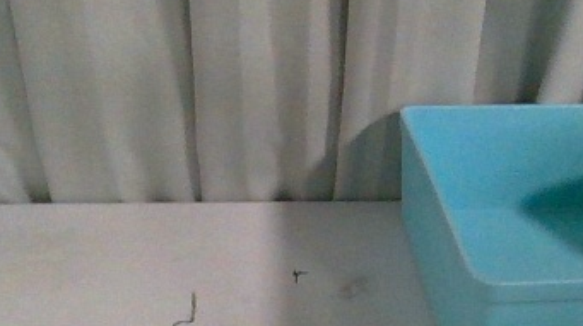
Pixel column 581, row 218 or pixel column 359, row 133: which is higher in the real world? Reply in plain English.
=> It's pixel column 359, row 133.
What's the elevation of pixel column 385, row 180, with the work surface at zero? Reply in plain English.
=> It's 1.0 inches up.
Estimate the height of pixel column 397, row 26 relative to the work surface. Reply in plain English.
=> Its height is 6.8 inches.
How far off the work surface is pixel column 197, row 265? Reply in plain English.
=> It's 0.0 inches up.
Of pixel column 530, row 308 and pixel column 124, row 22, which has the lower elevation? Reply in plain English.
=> Pixel column 530, row 308 is lower.
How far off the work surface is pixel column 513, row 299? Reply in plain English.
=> It's 3.8 inches up.
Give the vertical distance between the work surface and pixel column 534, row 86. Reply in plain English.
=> It's 4.3 inches up.
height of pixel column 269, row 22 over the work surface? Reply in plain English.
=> Its height is 6.8 inches.
